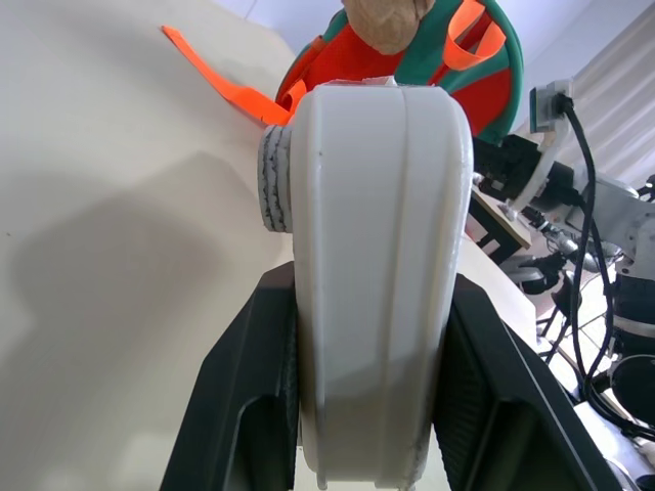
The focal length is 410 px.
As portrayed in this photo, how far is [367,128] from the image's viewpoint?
6.5 centimetres

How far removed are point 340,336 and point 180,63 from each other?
37.3cm

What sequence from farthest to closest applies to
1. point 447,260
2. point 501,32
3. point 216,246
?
1. point 501,32
2. point 216,246
3. point 447,260

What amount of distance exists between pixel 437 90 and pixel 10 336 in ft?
0.494

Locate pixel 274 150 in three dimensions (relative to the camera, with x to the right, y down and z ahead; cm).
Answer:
(-1.0, -1.8, 7.7)

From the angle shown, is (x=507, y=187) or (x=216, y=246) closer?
(x=216, y=246)

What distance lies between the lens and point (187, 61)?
14.85 inches

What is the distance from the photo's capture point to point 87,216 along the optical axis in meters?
0.187

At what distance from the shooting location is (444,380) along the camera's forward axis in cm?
6.9

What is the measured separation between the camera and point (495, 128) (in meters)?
0.352

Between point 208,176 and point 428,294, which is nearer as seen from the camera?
point 428,294

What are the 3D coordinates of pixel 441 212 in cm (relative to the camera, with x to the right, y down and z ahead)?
(1.8, -0.5, 6.3)

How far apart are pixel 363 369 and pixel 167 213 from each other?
188 millimetres

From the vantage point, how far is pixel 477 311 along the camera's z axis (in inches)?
2.72

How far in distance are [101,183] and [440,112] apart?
0.640ft

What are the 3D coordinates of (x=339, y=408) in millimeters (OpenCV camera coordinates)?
(2, 28, 71)

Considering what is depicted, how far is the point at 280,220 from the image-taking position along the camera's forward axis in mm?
75

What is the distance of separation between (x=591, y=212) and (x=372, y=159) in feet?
1.098

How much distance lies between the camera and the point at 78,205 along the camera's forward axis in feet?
0.615

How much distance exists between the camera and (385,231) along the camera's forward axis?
6.4cm

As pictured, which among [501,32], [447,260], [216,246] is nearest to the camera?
[447,260]

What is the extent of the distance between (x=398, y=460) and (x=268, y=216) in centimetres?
5.3
